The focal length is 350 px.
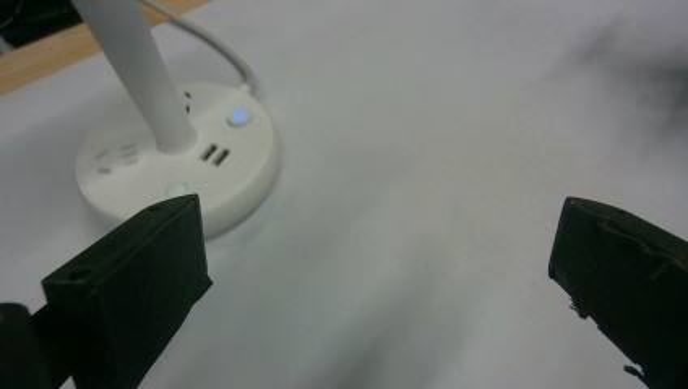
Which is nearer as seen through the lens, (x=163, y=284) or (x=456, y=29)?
(x=163, y=284)

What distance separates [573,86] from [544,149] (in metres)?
0.091

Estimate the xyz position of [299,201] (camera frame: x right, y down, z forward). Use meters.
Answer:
(-0.027, 0.005, 0.222)

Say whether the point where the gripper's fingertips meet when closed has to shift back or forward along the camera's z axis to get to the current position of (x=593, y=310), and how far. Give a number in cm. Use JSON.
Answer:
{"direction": "back", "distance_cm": 3.7}

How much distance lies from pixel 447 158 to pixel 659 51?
0.883 feet

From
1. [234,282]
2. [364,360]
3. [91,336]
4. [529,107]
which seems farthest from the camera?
[529,107]

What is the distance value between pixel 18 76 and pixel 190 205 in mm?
319

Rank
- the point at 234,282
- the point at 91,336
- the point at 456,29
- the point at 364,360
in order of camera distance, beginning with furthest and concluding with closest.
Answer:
1. the point at 456,29
2. the point at 234,282
3. the point at 364,360
4. the point at 91,336

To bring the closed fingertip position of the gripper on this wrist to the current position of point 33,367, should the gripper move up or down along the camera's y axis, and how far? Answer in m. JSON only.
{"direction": "down", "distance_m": 0.017}

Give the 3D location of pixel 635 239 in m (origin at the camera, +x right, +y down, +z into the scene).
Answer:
(0.056, 0.009, 0.066)

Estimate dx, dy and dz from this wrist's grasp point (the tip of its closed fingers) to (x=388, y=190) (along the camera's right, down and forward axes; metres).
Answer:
(0.019, -0.009, 0.117)

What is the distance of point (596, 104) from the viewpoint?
28.7 cm

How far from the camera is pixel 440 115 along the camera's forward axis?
0.274 m

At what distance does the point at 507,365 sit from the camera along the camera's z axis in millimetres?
171

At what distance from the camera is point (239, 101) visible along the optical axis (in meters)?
0.232

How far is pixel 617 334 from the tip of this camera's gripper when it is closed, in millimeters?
65

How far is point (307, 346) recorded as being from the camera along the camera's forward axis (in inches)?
6.79

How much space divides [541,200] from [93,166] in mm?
274

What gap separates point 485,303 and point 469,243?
0.036 metres

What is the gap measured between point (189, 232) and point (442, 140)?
0.700 ft

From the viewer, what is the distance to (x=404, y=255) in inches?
8.00

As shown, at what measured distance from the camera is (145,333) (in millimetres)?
67

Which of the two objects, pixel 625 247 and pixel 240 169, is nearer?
pixel 625 247

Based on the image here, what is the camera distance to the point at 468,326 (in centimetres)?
18.1

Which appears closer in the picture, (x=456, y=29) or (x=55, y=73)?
(x=55, y=73)

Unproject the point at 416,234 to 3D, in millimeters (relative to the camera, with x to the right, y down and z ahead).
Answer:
(44, 24, 211)

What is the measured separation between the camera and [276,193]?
225 millimetres
